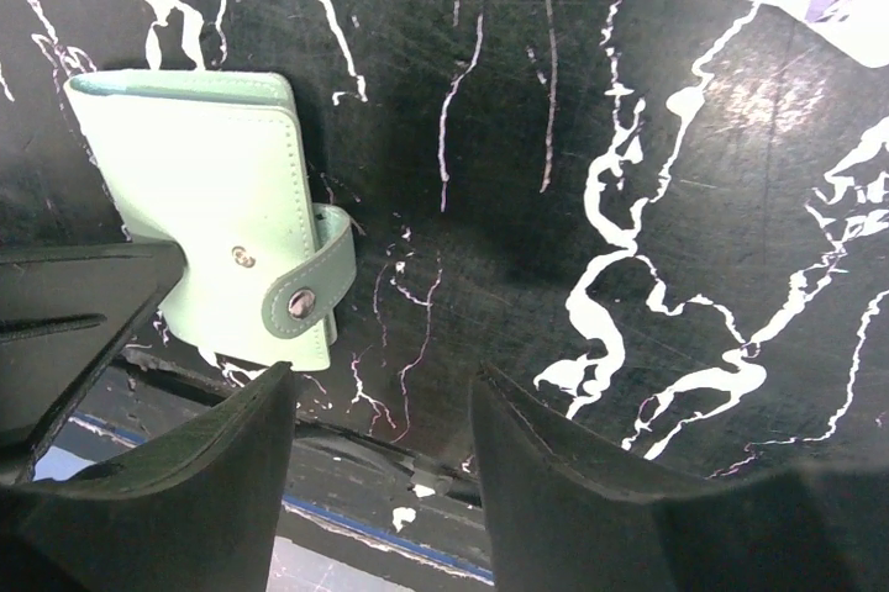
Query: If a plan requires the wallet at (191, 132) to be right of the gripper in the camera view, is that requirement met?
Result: No.
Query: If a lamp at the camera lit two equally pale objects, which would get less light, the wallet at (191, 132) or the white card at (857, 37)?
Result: The wallet.
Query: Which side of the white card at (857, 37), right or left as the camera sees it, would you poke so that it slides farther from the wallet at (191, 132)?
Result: Left.
